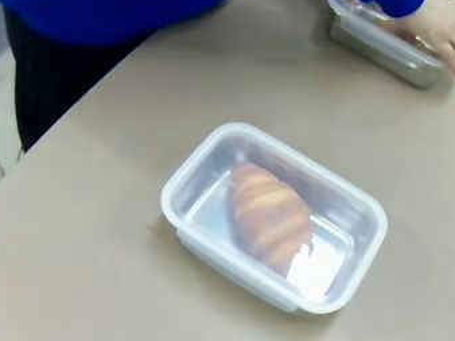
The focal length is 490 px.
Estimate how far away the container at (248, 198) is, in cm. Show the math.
True size ≈ 19.3 cm
Edges: (182, 165), (362, 275)
Apparent size = √((362 − 182)² + (275 − 165)²) = 211 px
Distance = focal length × true size / apparent size = 490 × 19.3 / 211 = 44.8 cm
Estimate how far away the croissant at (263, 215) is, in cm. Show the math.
True size ≈ 9.3 cm
Edges: (231, 186), (300, 248)
Apparent size = √((300 − 231)² + (248 − 186)²) = 93 px
Distance = focal length × true size / apparent size = 490 × 9.3 / 93 = 49.0 cm
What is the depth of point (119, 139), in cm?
52.1
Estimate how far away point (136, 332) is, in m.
0.43
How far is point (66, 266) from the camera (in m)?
0.45
